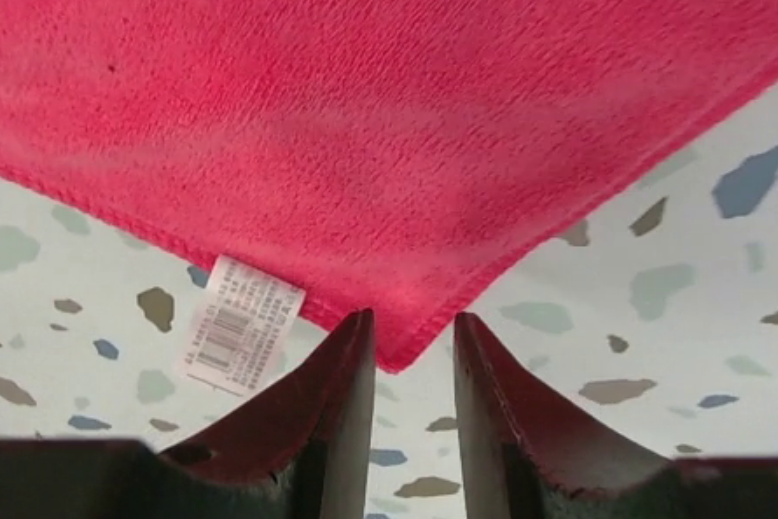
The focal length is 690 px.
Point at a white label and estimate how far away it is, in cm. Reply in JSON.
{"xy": [242, 324], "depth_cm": 18.8}
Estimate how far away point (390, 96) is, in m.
0.15
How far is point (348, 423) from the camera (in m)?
0.10
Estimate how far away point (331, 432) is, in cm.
8.6
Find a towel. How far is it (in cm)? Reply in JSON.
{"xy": [352, 53], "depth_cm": 14.2}
